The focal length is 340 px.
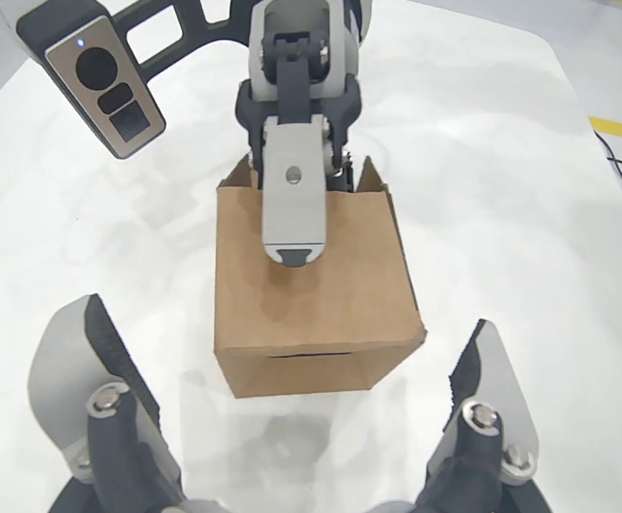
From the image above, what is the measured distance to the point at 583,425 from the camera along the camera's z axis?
197 millimetres

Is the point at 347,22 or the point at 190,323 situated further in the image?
the point at 190,323

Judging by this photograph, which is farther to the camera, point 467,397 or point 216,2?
point 216,2

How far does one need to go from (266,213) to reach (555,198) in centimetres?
31.4

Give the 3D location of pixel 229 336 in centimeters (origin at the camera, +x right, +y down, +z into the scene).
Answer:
(-2.8, 2.7, 11.5)

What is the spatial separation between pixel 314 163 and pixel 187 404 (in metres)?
0.14

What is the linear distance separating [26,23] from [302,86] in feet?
0.37

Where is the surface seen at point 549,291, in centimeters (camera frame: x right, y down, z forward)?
(17.9, 2.6, 25.5)

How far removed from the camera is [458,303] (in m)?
0.24

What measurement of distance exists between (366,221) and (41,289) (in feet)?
0.66

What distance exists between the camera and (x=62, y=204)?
0.795 ft

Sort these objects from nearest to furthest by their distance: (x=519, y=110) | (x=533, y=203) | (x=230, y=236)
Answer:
(x=230, y=236) < (x=533, y=203) < (x=519, y=110)

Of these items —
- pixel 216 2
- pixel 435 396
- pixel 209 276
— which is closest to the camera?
pixel 435 396

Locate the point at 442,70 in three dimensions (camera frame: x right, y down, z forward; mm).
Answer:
(148, -209, 413)

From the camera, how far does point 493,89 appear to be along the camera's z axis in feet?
1.34

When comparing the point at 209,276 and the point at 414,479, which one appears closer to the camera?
the point at 414,479

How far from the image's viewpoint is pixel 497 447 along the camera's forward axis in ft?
0.23

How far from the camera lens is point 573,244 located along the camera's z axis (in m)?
0.29

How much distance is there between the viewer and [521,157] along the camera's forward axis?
1.129 ft

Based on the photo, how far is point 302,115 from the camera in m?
0.12

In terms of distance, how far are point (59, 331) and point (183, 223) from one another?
0.565ft

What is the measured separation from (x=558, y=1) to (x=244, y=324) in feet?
9.87

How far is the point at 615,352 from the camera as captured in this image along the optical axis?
0.23m
